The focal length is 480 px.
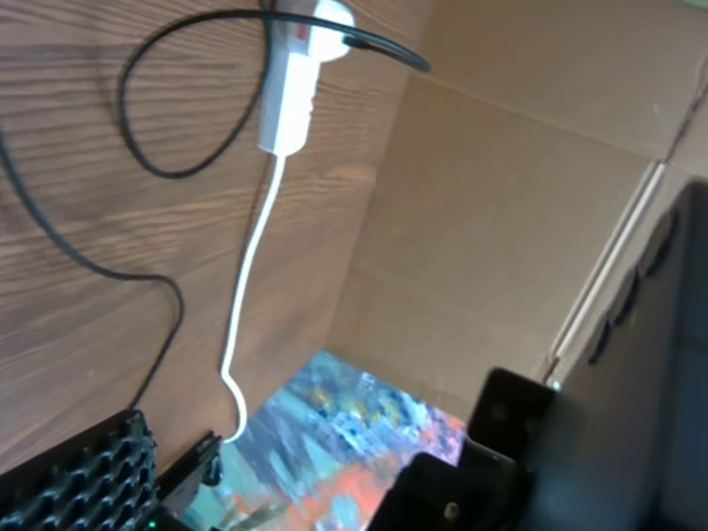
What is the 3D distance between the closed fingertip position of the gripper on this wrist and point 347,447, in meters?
1.105

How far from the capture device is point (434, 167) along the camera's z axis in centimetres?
86.8

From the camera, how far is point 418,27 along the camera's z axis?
2.532 feet

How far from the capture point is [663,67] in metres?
0.692

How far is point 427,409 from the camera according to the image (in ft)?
3.348

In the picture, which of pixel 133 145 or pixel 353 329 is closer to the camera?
pixel 133 145

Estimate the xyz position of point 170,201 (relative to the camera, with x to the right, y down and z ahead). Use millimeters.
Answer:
(-152, -53, 406)

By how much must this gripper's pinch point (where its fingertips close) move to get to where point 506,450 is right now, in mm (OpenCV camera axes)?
(70, 56, 133)

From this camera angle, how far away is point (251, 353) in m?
0.701

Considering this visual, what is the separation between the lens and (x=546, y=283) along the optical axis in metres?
0.849

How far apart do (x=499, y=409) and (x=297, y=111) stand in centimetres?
35.7

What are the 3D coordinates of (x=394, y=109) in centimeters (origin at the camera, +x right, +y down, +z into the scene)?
(7.2, -27.2, 83.6)

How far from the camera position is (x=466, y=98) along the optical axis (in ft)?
2.667

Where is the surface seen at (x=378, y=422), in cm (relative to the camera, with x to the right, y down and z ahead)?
(5.6, 35.4, 107.6)

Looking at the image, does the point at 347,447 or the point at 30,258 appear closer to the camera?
the point at 30,258

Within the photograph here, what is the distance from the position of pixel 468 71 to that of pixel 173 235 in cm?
59.3

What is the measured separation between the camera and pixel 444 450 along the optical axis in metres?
1.030

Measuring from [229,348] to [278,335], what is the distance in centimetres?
15.9

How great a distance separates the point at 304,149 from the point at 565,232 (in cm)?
48.7

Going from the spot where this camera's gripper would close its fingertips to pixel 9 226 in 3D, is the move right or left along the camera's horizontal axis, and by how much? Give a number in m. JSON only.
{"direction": "left", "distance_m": 0.205}

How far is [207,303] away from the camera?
0.530m

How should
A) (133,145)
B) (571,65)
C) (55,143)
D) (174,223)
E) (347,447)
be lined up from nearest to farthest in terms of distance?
(55,143)
(133,145)
(174,223)
(571,65)
(347,447)

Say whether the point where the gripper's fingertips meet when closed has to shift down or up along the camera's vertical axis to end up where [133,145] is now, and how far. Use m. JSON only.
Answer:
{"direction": "up", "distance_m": 0.118}

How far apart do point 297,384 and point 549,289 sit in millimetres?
604

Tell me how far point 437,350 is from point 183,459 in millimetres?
527

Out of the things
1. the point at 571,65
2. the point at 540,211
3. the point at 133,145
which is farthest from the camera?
the point at 540,211

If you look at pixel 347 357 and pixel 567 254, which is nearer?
pixel 567 254
